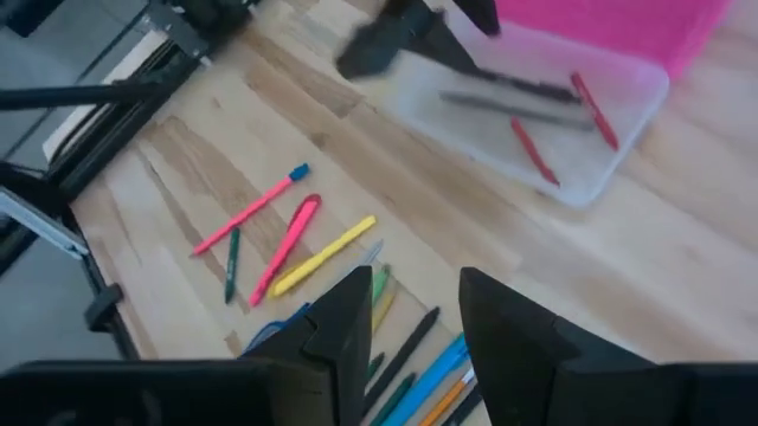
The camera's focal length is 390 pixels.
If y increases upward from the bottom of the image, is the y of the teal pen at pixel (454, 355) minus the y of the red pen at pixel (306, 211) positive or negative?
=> negative
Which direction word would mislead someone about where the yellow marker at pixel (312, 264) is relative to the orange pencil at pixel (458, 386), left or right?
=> right
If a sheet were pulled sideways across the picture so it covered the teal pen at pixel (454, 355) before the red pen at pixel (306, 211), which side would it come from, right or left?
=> right
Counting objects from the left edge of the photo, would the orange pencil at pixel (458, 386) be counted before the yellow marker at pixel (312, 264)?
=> no
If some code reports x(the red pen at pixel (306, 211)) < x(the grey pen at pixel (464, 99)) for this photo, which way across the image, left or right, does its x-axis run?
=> right
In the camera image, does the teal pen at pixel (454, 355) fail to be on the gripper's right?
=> no
